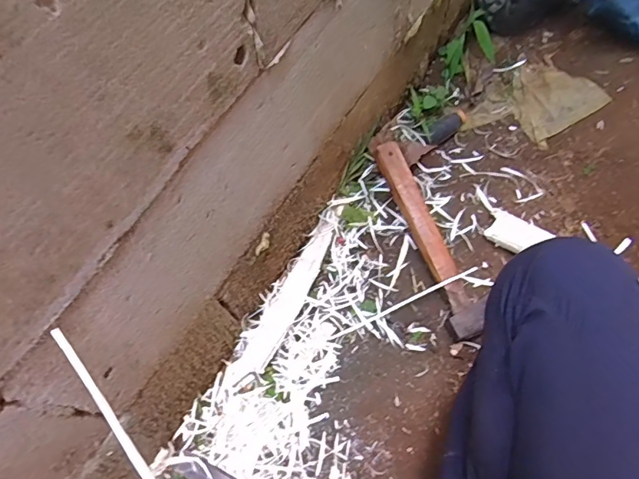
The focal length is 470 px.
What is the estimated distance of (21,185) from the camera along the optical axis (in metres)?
0.240

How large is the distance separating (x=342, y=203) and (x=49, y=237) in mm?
504

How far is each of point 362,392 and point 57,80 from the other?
20.89 inches

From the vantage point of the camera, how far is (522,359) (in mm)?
376

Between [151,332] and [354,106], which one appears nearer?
[151,332]

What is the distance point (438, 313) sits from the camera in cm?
68.1

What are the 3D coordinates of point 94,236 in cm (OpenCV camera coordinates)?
(-14.7, -0.2, 30.8)

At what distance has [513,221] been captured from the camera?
71.3 cm

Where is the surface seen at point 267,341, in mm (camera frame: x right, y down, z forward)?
(-73, 143, 657)

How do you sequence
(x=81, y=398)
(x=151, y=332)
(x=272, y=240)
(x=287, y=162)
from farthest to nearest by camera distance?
1. (x=272, y=240)
2. (x=287, y=162)
3. (x=151, y=332)
4. (x=81, y=398)

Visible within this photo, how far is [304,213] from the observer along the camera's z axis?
0.667 metres

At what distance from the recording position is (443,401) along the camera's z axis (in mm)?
626

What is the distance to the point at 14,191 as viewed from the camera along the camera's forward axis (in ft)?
0.783

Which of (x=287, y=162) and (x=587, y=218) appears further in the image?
(x=587, y=218)

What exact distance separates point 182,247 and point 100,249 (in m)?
0.100

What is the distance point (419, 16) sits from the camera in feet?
2.219

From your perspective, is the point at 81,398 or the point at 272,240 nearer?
the point at 81,398

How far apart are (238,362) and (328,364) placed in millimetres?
126

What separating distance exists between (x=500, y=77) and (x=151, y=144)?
749 mm

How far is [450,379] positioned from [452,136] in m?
0.414

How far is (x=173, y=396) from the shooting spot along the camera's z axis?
0.567 metres

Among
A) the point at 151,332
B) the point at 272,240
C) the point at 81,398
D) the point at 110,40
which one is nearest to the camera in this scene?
the point at 110,40

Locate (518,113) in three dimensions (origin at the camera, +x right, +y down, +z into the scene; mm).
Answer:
(347, -218, 834)
